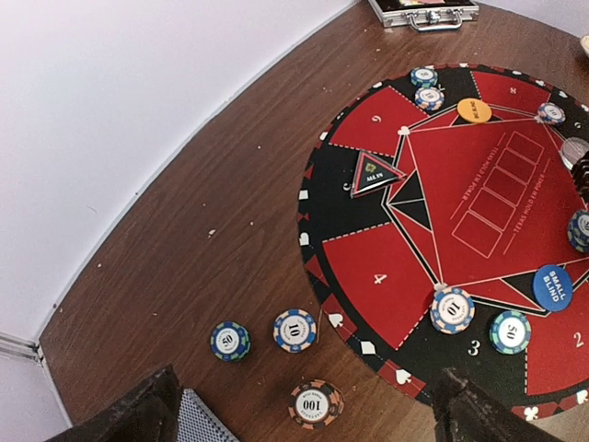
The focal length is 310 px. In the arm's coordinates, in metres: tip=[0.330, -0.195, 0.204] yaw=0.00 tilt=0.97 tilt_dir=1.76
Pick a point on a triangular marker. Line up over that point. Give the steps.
Triangular marker: at (375, 172)
Going straight down, the gripper lands at: (362, 390)
Gap right in the picture ≈ 0.033 m
Gap up in the picture ≈ 0.233 m
Picture right, in the arm's axes = (cos(yaw), sin(yaw)) = (cos(0.00), sin(0.00)) = (1.000, 0.000)
Picture up, in the arm's axes = (-sin(yaw), cos(yaw)) = (0.000, 1.000)
Move = gap right * picture right + gap up * picture up = 0.033 * (1.000, 0.000) + 0.233 * (0.000, 1.000) = (0.033, 0.233) m
New position = tip + move = (0.330, -0.195) + (0.033, 0.233) = (0.363, 0.038) m
Distance to move = sqrt(0.033^2 + 0.233^2) = 0.235 m
Already lined up (within 0.02 m)? 0.235 >= 0.02, so no
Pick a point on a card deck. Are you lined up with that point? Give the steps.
Card deck: at (204, 419)
Going straight down, the gripper lands at: (362, 390)
Gap right in the picture ≈ -0.151 m
Gap up in the picture ≈ -0.035 m
Picture right, in the arm's axes = (cos(yaw), sin(yaw)) = (cos(0.00), sin(0.00)) = (1.000, 0.000)
Picture up, in the arm's axes = (-sin(yaw), cos(yaw)) = (0.000, 1.000)
Move = gap right * picture right + gap up * picture up = -0.151 * (1.000, 0.000) + (-0.035) * (0.000, 1.000) = (-0.151, -0.035) m
New position = tip + move = (0.330, -0.195) + (-0.151, -0.035) = (0.179, -0.230) m
Distance to move = sqrt((-0.151)^2 + (-0.035)^2) = 0.155 m
Lined up (within 0.02 m)? 0.155 >= 0.02, so no
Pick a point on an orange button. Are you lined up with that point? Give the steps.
Orange button: at (474, 110)
Going straight down, the gripper lands at: (362, 390)
Gap right in the picture ≈ 0.184 m
Gap up in the picture ≈ 0.316 m
Picture right, in the arm's axes = (cos(yaw), sin(yaw)) = (cos(0.00), sin(0.00)) = (1.000, 0.000)
Picture up, in the arm's axes = (-sin(yaw), cos(yaw)) = (0.000, 1.000)
Move = gap right * picture right + gap up * picture up = 0.184 * (1.000, 0.000) + 0.316 * (0.000, 1.000) = (0.184, 0.316) m
New position = tip + move = (0.330, -0.195) + (0.184, 0.316) = (0.514, 0.121) m
Distance to move = sqrt(0.184^2 + 0.316^2) = 0.366 m
Lined up (within 0.02 m)? 0.366 >= 0.02, so no
